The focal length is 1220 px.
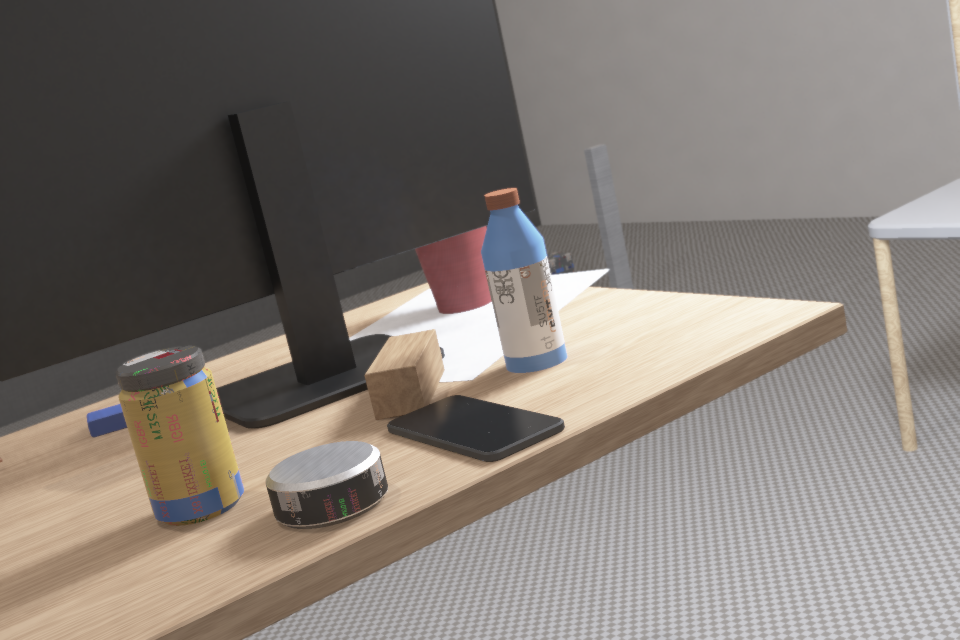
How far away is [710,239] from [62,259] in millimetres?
3812

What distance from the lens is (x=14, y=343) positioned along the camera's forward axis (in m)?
1.077

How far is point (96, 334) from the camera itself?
3.654 feet

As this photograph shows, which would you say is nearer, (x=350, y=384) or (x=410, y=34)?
(x=350, y=384)

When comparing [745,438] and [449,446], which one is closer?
[449,446]

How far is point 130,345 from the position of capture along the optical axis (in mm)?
4503

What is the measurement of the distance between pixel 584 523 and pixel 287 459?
1.558 m

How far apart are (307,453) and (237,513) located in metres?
0.072

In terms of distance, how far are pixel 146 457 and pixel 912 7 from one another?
3.789 metres

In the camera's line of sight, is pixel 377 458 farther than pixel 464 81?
No

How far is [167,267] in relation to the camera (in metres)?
1.143

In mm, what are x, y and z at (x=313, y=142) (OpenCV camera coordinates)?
(-165, -176, 1209)

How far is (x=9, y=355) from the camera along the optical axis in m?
1.076

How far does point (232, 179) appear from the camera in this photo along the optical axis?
116.8cm

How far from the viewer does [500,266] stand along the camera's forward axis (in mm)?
1096

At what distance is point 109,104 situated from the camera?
1.102m

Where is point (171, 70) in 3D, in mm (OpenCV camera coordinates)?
(-285, -230, 1128)
